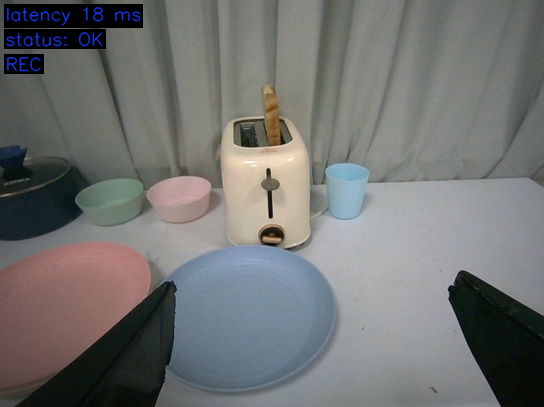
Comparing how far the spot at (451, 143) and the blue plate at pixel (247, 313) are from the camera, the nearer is the blue plate at pixel (247, 313).
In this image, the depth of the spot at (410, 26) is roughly 56.1 cm.
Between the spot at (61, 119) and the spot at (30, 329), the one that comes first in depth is the spot at (30, 329).
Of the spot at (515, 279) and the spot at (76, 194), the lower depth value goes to the spot at (515, 279).
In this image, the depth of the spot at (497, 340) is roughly 7.9 cm.
